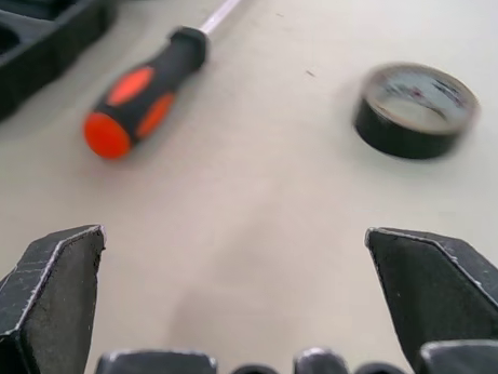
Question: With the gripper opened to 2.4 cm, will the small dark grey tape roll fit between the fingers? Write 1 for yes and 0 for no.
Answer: 0

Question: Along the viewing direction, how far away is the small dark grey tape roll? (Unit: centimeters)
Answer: Maybe 20.1 cm.

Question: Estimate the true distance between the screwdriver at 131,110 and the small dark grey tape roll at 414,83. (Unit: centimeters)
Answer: It comes to 13.2 cm.

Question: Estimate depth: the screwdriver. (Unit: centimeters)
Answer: It's about 17.8 cm away.

